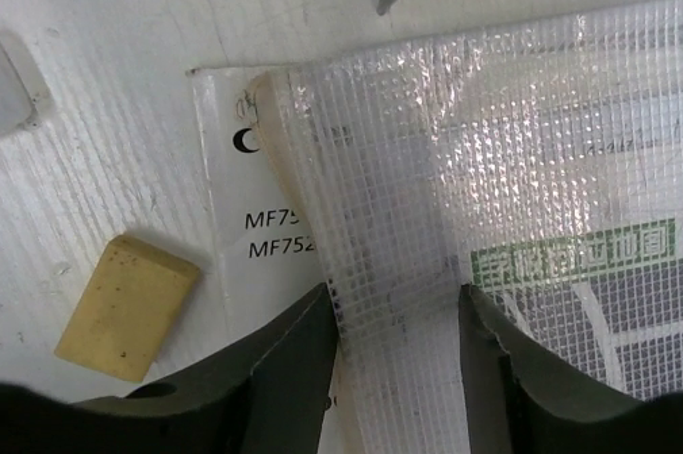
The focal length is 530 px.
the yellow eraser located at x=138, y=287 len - 3 cm
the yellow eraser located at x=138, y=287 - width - 2 cm
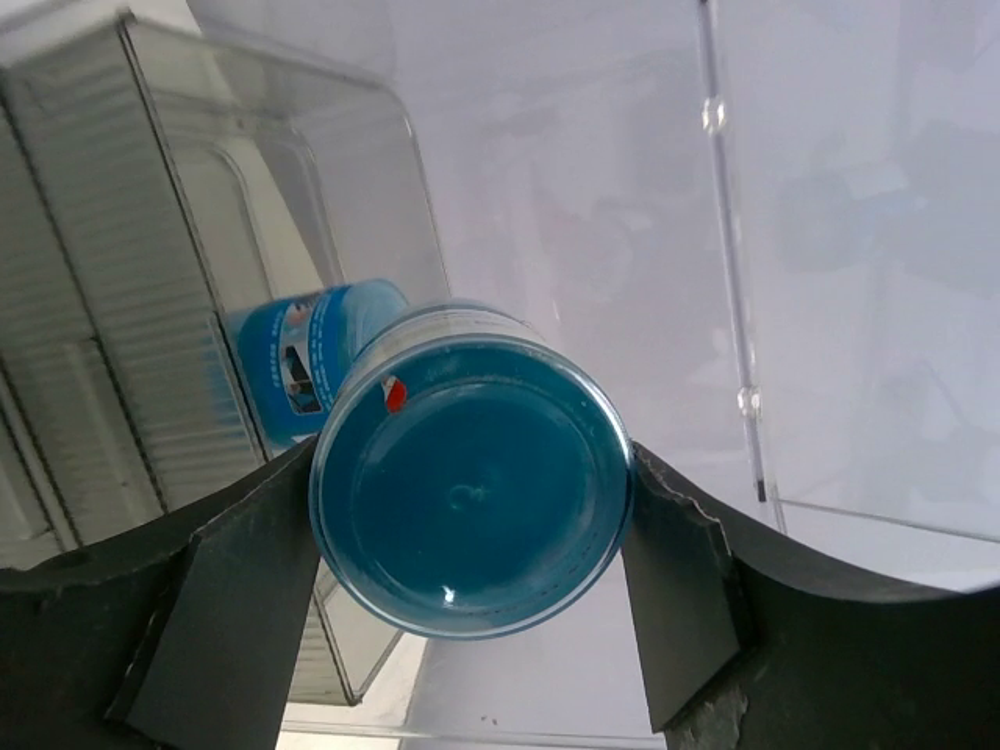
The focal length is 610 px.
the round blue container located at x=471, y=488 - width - 6 cm
